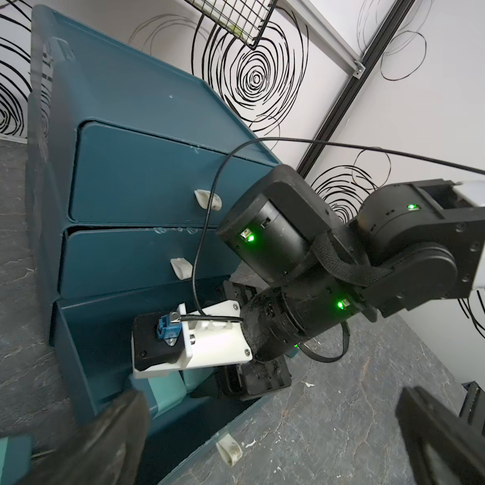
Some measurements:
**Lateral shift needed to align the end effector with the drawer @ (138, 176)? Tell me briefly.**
Around 9.4 cm to the left.

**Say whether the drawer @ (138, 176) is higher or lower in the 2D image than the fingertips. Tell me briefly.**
In the 2D image, the drawer @ (138, 176) appears higher than the fingertips.

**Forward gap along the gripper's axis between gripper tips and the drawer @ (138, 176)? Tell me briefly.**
Still 12.9 cm.

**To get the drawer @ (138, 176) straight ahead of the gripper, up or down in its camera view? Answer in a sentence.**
I'd say up.

